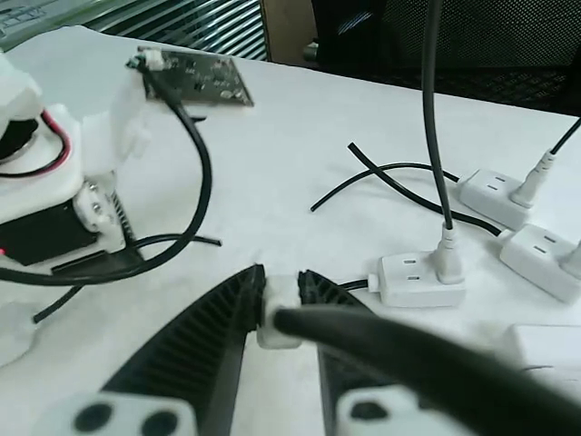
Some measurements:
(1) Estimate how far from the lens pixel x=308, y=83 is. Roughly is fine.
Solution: 47 centimeters
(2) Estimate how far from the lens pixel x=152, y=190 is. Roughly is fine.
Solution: 35 centimeters
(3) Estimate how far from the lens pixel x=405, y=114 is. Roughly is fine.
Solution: 41 centimeters
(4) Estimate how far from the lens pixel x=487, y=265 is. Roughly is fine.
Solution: 27 centimeters
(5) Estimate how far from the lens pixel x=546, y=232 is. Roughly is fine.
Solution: 27 centimeters
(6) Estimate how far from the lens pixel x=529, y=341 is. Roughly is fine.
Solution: 21 centimeters
